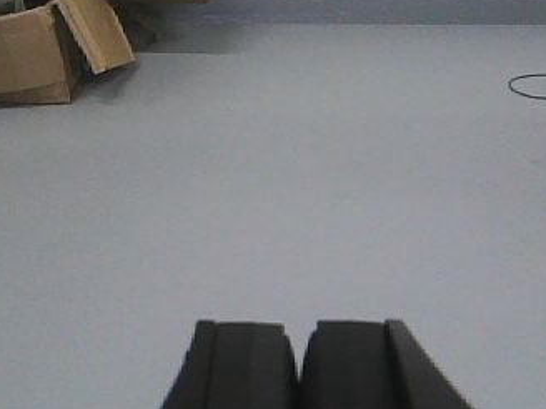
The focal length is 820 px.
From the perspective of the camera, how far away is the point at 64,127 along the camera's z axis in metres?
2.029

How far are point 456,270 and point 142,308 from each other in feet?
1.945

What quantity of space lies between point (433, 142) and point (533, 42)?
2.368 feet

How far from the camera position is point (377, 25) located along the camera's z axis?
2.569 m

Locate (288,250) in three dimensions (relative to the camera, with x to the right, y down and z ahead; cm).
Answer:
(3.1, 9.0, 162.6)

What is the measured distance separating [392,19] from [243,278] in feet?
4.339

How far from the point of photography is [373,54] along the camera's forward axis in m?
2.394

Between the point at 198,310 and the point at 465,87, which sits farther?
the point at 465,87

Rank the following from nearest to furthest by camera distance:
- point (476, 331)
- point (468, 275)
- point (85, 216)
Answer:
point (476, 331) → point (468, 275) → point (85, 216)

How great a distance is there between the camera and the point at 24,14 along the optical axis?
196.2 cm

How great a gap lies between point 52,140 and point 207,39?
0.692 m

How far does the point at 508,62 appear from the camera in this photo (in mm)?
2354

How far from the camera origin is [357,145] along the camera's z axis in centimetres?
196.5

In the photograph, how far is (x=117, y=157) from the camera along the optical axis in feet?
6.277

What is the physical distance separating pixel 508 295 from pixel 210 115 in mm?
907

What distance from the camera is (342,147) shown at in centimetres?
195.7

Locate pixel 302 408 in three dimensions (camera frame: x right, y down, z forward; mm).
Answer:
(4, 27, 112)

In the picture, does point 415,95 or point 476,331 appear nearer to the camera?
point 476,331

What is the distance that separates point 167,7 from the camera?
2583 millimetres

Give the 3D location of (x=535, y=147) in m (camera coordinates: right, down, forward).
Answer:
(0.630, -0.139, 1.960)

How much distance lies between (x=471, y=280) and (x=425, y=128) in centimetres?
58.0

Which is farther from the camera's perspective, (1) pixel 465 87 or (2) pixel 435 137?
(1) pixel 465 87

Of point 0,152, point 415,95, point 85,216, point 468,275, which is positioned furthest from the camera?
point 415,95
